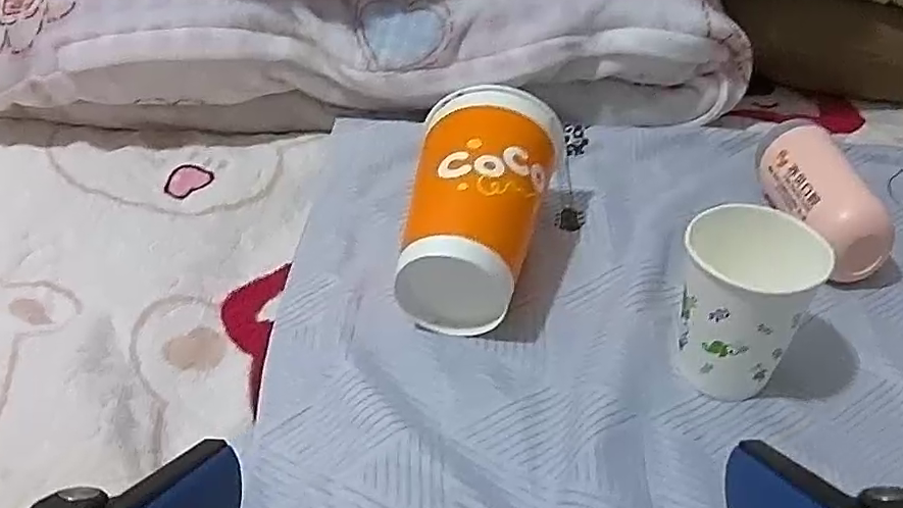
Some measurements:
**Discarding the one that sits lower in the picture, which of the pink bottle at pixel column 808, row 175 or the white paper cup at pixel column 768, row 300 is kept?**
the pink bottle

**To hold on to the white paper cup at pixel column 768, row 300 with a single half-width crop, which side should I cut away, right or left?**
left

